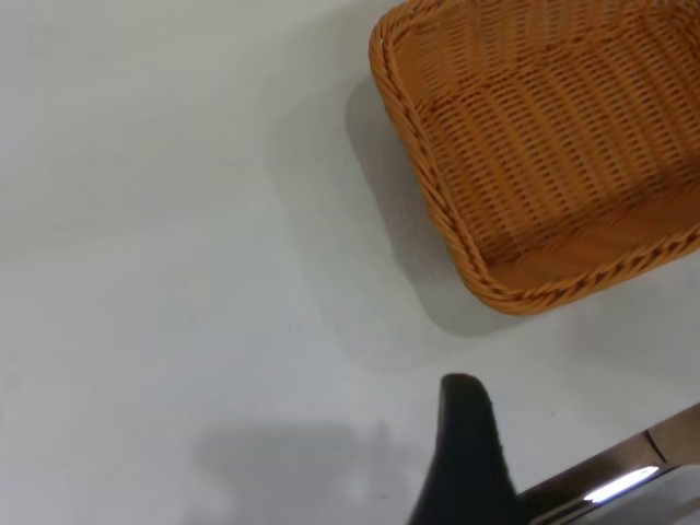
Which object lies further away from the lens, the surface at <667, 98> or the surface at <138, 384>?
surface at <667, 98>

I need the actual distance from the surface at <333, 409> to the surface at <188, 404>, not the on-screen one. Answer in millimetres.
92

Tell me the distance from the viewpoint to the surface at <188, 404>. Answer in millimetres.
427

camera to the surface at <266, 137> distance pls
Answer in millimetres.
472

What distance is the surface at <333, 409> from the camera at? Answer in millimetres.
434

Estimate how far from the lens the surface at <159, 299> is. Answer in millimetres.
440

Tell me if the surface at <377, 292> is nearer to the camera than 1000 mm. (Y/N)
Y.

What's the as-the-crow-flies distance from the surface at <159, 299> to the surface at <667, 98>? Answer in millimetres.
386

